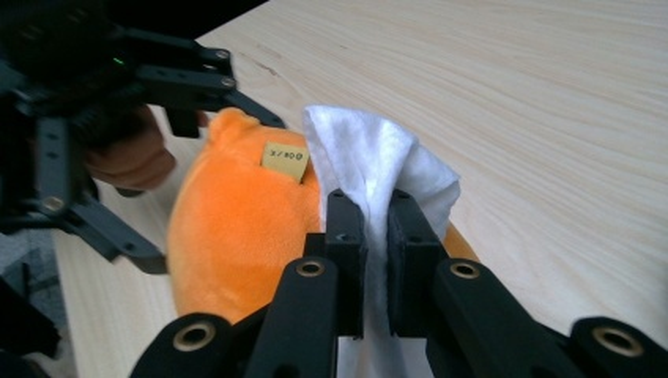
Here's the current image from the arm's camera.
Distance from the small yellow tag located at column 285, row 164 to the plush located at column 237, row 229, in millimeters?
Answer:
Roughly 33mm.
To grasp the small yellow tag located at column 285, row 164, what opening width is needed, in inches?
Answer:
Roughly 0.5in.
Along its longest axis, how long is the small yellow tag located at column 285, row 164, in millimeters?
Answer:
Roughly 17mm.
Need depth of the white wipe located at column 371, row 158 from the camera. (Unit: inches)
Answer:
Roughly 4.4in.
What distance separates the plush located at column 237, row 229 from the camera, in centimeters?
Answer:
Roughly 11.4cm.
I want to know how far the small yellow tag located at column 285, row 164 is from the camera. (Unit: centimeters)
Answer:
Roughly 13.3cm.
